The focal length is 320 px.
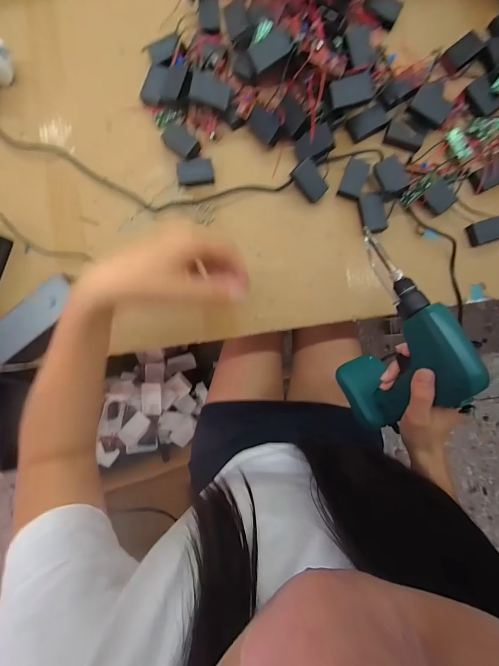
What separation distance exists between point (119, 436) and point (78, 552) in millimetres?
701

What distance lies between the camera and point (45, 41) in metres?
0.439

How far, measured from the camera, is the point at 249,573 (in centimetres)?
23.1

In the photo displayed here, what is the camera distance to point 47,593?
21.3 cm

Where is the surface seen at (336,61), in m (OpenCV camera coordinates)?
(0.104, -0.324, 0.381)

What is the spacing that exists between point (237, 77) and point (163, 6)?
0.140 m

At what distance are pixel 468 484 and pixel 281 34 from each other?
136.6 centimetres

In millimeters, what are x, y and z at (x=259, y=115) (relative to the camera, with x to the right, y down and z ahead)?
(13, -288, 425)

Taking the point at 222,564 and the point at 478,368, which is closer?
the point at 222,564

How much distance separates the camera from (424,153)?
42.4cm

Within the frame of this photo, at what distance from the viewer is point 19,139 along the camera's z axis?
1.400 feet

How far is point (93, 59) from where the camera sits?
442 millimetres

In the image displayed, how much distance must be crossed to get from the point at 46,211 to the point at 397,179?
0.477 m

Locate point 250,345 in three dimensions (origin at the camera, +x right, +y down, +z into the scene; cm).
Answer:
(0.2, 2.2, 58.5)

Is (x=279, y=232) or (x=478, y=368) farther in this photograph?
(x=279, y=232)

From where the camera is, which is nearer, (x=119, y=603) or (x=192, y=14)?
(x=119, y=603)

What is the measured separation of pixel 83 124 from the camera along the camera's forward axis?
0.436m

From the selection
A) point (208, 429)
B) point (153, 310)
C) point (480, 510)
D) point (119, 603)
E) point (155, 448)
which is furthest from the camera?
point (480, 510)

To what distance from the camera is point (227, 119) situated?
0.429 meters

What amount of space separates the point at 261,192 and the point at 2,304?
381 millimetres

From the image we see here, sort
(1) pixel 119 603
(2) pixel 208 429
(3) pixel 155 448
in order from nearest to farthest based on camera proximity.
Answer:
(1) pixel 119 603 → (2) pixel 208 429 → (3) pixel 155 448

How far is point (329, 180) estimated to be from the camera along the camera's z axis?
424 mm

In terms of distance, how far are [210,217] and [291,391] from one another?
34.9 centimetres
